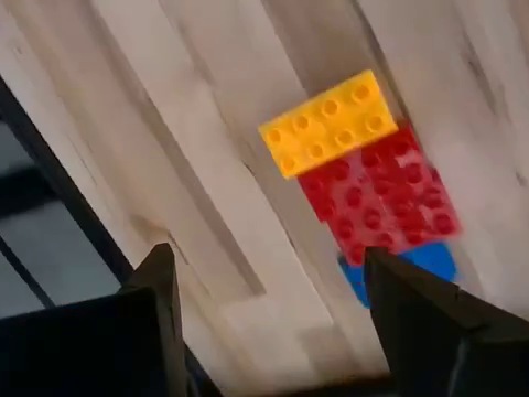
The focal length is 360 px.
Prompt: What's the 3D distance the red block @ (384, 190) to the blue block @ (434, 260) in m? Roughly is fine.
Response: 0.05 metres

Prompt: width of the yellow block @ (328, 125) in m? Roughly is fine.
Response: 0.03 metres

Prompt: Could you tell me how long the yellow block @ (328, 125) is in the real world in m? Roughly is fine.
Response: 0.06 metres

